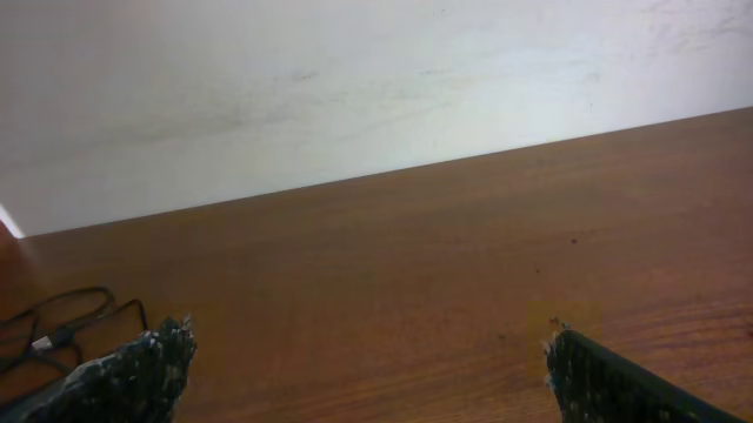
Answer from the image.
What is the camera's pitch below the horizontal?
Roughly 29 degrees.
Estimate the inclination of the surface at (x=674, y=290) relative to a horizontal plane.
Roughly 0 degrees.
